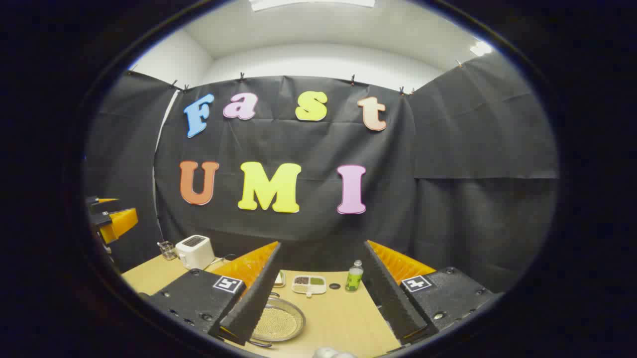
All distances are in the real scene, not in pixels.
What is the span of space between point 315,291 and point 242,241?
53.6 centimetres

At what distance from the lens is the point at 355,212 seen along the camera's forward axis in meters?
0.903

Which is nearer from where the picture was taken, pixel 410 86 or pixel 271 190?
pixel 271 190

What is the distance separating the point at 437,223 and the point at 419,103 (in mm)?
940

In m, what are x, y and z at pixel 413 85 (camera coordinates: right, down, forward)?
(0.853, -1.002, 1.012)

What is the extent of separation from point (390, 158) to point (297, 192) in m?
0.631

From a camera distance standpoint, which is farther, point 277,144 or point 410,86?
point 410,86

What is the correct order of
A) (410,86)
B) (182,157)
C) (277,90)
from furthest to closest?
1. (410,86)
2. (277,90)
3. (182,157)

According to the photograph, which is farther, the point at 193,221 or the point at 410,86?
the point at 410,86

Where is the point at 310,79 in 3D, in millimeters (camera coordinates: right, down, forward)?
(-67, -822, 910)

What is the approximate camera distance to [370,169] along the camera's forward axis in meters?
0.916

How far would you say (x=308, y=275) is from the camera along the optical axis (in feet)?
2.256

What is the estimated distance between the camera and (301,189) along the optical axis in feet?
2.942

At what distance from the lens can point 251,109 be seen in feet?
2.879

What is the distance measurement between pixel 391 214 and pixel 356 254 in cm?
36.5

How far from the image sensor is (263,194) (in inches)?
34.29

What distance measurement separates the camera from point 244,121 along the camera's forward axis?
0.861 metres

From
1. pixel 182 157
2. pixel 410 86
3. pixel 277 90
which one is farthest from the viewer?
pixel 410 86

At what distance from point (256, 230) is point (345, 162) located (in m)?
0.692

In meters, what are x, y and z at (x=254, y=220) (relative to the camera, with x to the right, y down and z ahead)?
(-0.380, 0.249, 0.857)

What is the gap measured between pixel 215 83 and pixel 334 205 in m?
1.304

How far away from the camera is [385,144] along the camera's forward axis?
3.023ft

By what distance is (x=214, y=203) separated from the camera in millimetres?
782
